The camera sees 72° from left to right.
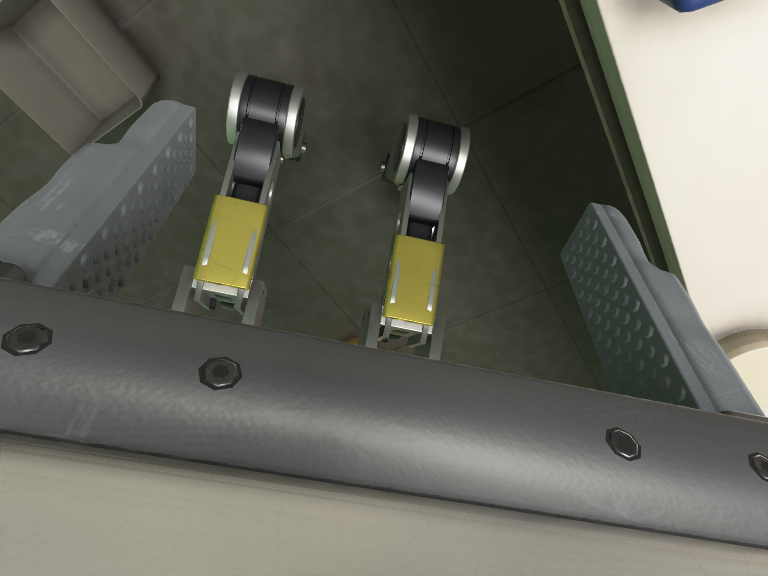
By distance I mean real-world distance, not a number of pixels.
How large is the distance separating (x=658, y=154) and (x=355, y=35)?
0.82m

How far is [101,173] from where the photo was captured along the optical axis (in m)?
0.10

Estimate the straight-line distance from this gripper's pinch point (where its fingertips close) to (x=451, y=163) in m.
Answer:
0.60

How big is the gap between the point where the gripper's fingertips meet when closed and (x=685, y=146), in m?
0.35

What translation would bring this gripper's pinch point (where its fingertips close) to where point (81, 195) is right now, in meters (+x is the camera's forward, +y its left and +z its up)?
(-0.053, 0.059, -0.012)

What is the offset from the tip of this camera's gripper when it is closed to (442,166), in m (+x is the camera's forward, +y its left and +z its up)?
(0.576, -0.078, 0.140)

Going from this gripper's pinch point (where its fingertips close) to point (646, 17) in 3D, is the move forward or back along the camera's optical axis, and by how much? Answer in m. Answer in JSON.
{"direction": "forward", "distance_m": 0.198}

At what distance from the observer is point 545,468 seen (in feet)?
0.20

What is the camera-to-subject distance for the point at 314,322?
159.6 centimetres

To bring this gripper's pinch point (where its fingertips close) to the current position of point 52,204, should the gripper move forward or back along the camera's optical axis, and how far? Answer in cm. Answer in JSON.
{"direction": "back", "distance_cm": 5.7}

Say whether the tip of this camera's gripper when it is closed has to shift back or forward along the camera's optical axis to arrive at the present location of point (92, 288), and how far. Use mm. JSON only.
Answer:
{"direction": "back", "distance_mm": 55}

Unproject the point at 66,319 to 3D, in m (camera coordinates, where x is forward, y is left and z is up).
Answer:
(0.060, 0.036, -0.004)

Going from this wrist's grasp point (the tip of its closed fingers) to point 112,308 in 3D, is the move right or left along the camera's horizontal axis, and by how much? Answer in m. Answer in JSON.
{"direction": "left", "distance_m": 0.036}

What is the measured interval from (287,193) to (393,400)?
1295 millimetres

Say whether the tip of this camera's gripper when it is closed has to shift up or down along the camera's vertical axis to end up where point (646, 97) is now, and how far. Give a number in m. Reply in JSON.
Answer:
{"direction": "up", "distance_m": 0.110}

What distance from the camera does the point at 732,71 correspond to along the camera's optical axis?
14.52 inches

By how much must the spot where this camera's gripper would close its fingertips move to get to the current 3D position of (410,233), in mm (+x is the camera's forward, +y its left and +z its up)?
(571, -34, 46)

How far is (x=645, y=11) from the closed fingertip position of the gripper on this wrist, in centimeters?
30.2

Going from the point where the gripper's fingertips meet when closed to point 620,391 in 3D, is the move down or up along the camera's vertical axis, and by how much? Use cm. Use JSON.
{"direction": "down", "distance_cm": 5.2}

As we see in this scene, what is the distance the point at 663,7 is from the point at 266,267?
1237 millimetres
